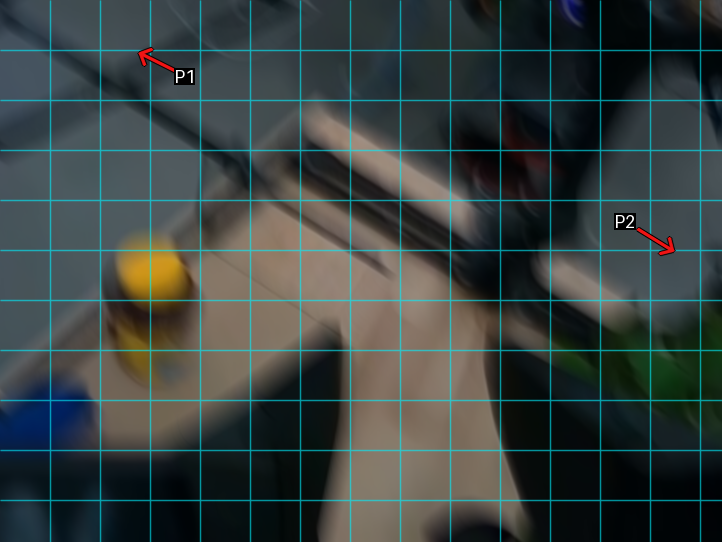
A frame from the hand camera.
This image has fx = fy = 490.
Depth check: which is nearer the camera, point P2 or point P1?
Point P1
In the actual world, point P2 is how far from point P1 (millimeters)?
2701 mm
